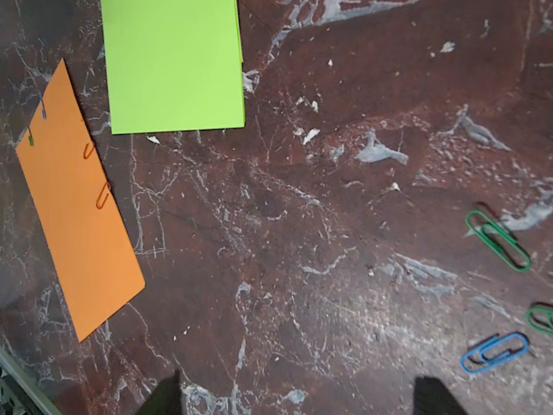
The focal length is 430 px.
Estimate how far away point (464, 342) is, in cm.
17.8
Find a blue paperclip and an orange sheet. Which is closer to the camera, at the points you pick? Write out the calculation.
Blue paperclip: pixel (484, 359), depth ~ 17.2 cm
Orange sheet: pixel (97, 267), depth ~ 38.1 cm
Compare the depths: 17.2 < 38.1
Closer to the camera: blue paperclip
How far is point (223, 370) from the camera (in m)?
0.282
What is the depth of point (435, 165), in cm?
18.0
